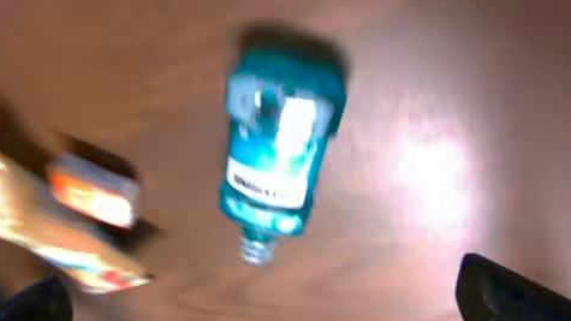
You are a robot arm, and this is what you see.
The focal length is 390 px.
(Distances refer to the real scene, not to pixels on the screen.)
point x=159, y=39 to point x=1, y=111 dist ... 9 inches
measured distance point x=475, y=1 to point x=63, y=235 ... 15 inches
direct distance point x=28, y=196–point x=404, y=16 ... 14 inches
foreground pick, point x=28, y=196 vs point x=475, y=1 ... point x=475, y=1
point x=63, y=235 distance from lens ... 14 inches
